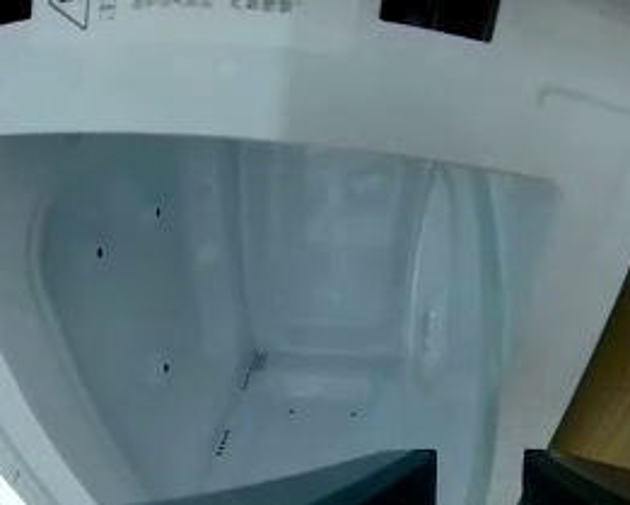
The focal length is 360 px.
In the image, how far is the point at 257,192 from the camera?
35.2 centimetres

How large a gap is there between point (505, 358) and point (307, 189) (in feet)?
0.890

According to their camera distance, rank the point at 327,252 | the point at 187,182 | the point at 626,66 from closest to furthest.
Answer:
the point at 626,66
the point at 187,182
the point at 327,252

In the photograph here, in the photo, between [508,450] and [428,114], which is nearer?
[428,114]

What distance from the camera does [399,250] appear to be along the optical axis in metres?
0.354

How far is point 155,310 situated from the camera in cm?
26.9

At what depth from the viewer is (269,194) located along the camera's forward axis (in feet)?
1.155

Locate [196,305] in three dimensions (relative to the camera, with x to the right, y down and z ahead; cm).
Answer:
(-9.7, 4.2, 31.8)

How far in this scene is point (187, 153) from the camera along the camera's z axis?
27.4cm

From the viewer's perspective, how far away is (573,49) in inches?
2.24

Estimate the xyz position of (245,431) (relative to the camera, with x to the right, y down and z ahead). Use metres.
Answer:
(-0.073, 0.160, 0.338)

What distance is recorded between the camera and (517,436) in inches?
4.12

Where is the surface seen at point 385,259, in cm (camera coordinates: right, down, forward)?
(6.7, 0.7, 36.2)

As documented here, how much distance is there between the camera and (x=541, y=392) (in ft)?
0.312

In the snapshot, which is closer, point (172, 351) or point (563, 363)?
point (563, 363)

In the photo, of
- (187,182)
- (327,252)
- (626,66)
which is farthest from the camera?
(327,252)

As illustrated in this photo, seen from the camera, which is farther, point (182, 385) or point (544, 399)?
point (182, 385)

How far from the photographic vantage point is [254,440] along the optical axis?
330mm

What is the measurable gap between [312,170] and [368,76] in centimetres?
26.9

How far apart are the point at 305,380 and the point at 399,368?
0.336 feet

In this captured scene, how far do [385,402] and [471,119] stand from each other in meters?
0.351

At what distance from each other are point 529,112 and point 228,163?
0.292 m

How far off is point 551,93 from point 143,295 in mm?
259
